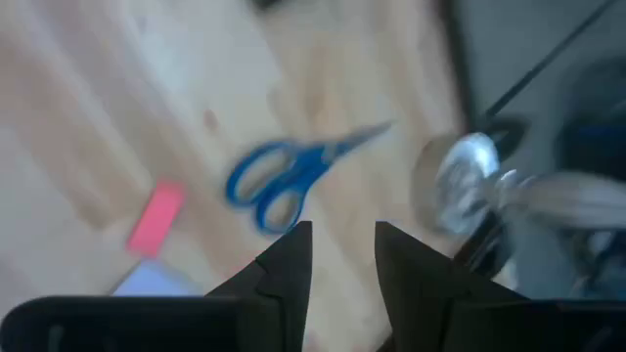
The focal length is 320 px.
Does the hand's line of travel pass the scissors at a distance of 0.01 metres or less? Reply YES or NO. NO
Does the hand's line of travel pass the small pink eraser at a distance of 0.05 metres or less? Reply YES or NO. NO
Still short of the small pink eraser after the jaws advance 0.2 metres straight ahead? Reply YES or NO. NO
